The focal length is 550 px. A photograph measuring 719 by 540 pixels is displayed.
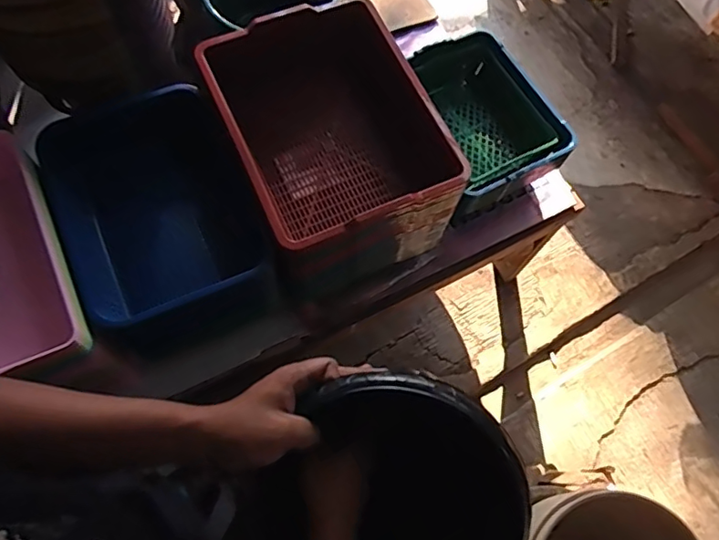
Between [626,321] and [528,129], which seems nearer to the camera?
[528,129]

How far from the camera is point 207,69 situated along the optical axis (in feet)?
2.744

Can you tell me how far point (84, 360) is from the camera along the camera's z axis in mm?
723

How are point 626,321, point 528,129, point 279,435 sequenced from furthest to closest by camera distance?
point 626,321, point 528,129, point 279,435

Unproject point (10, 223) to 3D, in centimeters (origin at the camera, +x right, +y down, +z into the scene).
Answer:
(-48.7, -6.6, 77.2)

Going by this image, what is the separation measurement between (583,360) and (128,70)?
4.275ft

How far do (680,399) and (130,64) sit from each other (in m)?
1.495

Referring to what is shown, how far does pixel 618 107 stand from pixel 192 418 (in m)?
1.757

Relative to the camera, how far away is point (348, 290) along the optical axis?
1.001m

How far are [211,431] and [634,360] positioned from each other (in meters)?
1.384

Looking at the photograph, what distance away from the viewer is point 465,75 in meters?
1.201

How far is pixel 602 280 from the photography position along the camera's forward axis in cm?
157.8

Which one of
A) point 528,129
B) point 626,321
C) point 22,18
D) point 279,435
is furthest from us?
point 626,321

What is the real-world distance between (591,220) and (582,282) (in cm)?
19.2

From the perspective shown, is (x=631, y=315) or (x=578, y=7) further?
(x=578, y=7)

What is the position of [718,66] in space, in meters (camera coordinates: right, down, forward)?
(1.194, -0.678, 1.838)

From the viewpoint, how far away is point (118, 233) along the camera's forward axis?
2.763 ft

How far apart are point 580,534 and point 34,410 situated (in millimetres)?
786

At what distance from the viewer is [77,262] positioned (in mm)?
765

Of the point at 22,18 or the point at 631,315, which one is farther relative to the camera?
the point at 631,315

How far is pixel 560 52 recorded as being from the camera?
1.839 metres

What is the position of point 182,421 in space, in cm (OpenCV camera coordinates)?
(-14.2, 12.3, 44.6)

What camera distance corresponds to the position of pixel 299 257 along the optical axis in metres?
0.788
